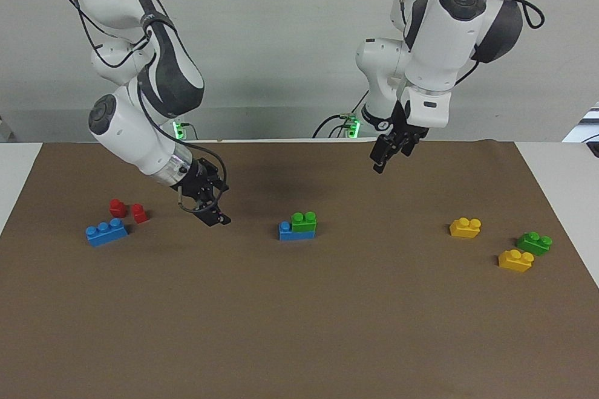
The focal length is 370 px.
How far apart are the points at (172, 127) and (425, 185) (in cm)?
88.1
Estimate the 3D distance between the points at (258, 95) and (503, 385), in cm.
152.4
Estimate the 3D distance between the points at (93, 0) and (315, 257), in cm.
74.5
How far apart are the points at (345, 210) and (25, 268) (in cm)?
87.4
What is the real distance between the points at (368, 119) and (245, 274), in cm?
73.9
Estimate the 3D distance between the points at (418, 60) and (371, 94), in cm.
67.4
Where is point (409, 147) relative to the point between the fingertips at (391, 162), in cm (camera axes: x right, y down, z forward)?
3.9, -3.3, -0.3
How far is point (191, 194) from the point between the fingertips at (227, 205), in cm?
12.7
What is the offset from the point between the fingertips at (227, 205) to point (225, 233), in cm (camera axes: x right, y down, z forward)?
-2.4, 7.2, 18.1
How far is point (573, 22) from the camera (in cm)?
161.9
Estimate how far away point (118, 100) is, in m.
0.594
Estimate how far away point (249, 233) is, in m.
1.038
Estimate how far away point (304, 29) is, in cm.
158.4
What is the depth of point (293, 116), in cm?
197.2
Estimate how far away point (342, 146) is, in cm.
124.3
